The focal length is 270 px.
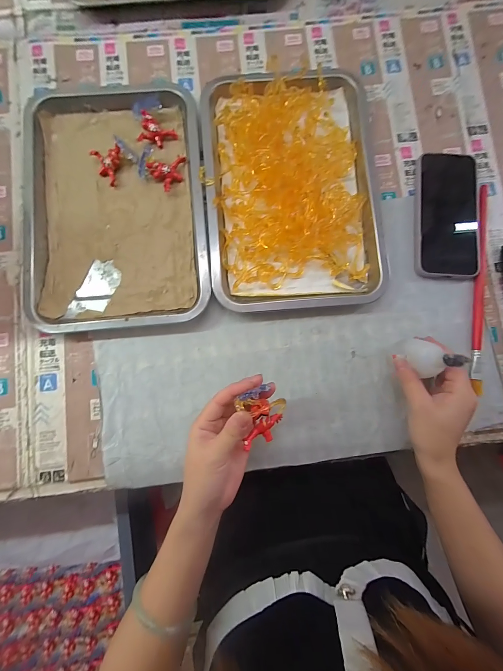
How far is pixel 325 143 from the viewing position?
343 mm

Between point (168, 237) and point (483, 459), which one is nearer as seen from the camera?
point (168, 237)

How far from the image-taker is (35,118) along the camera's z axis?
0.348 m

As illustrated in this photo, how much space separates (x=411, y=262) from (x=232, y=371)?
26.5 cm

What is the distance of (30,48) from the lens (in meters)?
0.375

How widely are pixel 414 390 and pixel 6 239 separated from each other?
514mm

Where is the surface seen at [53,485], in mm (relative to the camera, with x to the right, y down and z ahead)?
(-225, 170, 311)

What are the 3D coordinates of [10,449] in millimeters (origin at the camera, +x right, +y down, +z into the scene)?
(-276, 130, 313)

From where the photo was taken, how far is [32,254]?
1.055 ft

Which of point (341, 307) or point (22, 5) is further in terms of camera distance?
point (22, 5)

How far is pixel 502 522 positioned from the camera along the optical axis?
1.096 m

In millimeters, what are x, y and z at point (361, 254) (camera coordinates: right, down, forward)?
(139, -103, 346)

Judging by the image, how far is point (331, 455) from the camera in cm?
32.0

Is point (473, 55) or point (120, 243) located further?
point (473, 55)

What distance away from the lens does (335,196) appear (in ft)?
1.083

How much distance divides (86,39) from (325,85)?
0.339 metres

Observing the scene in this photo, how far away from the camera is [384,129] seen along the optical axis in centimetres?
37.0

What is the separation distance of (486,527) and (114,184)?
0.564m

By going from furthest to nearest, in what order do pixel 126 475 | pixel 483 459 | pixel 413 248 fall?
pixel 483 459
pixel 413 248
pixel 126 475

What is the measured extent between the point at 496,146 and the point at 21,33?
0.672m

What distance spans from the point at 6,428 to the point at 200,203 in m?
0.347

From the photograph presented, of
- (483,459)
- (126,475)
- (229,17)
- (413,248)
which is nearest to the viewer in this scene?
(126,475)

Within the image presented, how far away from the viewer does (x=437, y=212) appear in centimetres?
35.2
